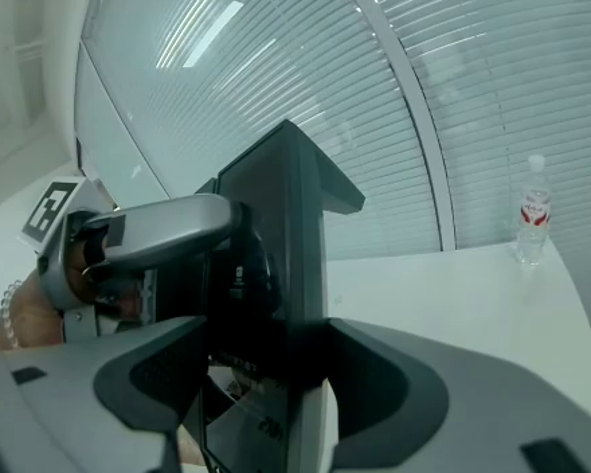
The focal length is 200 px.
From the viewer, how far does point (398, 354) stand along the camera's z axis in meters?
0.068

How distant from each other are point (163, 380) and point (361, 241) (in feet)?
2.070

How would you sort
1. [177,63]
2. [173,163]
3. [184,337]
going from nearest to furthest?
[184,337]
[177,63]
[173,163]

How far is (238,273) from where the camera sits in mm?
114

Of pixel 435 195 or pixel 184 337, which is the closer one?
pixel 184 337

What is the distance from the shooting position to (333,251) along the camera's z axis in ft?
2.287

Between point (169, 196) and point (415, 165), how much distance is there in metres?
1.098

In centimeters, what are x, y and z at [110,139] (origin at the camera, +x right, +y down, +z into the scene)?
(-116.2, -61.2, 89.8)

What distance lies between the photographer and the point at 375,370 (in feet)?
0.233

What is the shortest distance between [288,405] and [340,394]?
28 mm

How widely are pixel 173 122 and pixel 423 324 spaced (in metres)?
1.013

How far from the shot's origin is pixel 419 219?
0.515 meters

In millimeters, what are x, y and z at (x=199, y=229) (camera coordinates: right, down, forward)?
(-45, -3, 89)

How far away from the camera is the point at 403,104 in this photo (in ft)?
1.208

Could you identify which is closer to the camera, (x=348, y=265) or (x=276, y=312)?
(x=276, y=312)

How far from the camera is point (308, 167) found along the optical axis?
112mm

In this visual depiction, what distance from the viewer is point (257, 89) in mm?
466

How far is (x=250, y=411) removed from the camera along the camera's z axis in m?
0.097

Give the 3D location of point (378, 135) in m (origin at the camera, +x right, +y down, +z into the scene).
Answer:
(0.199, -0.236, 0.434)

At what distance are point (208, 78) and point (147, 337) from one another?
69.9 cm

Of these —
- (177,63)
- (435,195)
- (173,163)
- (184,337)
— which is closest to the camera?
(184,337)

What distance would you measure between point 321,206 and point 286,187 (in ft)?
0.077

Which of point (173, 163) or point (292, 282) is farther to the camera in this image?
point (173, 163)
